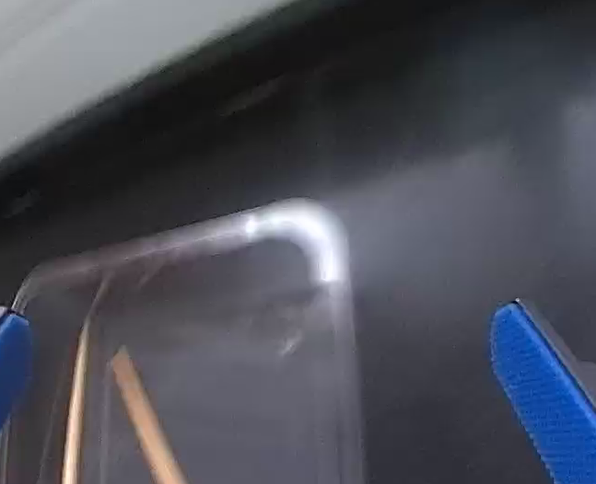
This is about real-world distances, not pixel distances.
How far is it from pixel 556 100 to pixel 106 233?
261 mm

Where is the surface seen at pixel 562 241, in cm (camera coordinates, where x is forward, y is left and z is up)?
(20.1, -10.2, -0.3)

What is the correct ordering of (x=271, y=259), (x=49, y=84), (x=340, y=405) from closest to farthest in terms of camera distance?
(x=340, y=405) → (x=271, y=259) → (x=49, y=84)

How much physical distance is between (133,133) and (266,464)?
224 mm

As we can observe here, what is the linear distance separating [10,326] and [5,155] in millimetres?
320

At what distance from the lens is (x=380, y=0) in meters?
0.274

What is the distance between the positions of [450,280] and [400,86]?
105mm

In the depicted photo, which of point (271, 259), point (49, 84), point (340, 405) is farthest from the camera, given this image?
point (49, 84)

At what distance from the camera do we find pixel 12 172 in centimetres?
37.2

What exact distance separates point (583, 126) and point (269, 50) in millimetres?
173

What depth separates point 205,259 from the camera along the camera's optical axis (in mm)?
274

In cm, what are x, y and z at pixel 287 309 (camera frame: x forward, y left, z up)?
(24.6, 0.4, -3.0)

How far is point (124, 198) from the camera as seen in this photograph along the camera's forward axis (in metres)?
0.335

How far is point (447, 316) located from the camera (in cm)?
21.3

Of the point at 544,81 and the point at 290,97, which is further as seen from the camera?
the point at 290,97

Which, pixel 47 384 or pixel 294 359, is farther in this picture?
pixel 47 384

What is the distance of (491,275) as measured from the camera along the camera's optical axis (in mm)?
210

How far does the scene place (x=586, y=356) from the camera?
0.181 m

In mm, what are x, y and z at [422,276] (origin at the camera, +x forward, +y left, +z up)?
(225, -50, -15)

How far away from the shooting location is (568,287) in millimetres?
194

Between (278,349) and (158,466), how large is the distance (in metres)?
0.080

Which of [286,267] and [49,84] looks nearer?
[286,267]

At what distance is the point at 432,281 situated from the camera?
0.222 m
